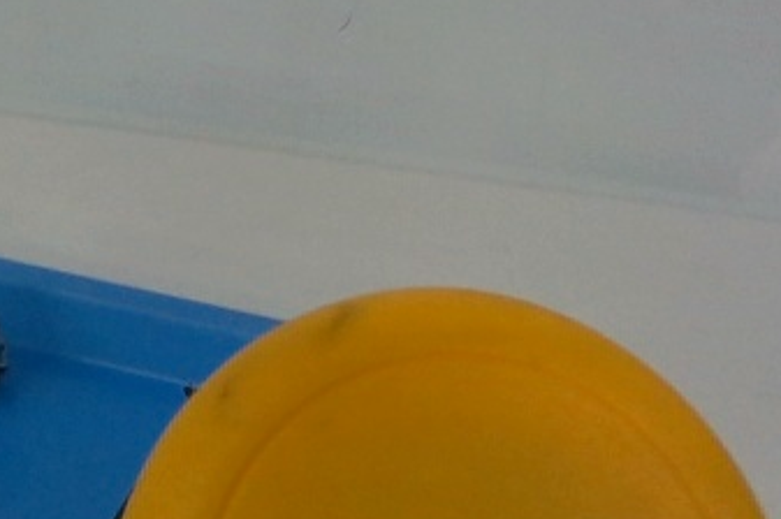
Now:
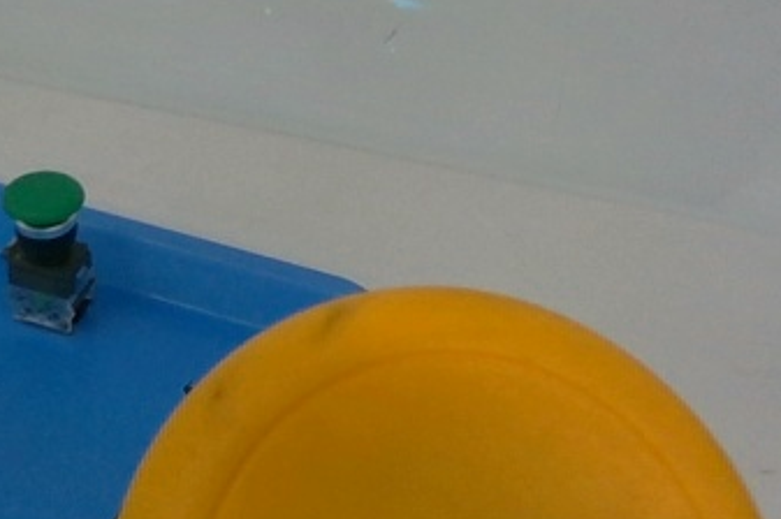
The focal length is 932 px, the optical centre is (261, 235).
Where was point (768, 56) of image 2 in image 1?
[779, 20]
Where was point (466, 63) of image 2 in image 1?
[434, 49]
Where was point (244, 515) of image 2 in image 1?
moved
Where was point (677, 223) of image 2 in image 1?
[686, 217]
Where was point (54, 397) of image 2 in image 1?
out of view
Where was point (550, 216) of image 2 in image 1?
[540, 220]
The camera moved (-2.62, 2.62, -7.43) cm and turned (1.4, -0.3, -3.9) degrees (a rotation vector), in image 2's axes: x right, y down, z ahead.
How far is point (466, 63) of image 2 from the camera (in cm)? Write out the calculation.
Match in image 1: (434, 49)
Lens distortion: small
With the camera's turn undone = (434, 49) rotated by (-1.4, 0.3, 3.9) degrees = (450, 85)
Parallax in y = 85 - 63 = 22 px
Pixels from centre = 85 - 235 = -150 px
Depth = (focal length · move down - pixels from centre · move ahead) / parallax = (932 · 2.62 - (-150) · (-7.43)) / 22 = (2441.84 - 1114.5) / 22 = 1327.34 / 22 = 60.3 cm
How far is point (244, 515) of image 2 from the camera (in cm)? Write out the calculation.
Match in image 1: it moved, so can't triangulate
Estimated depth ≈ 6.8 cm
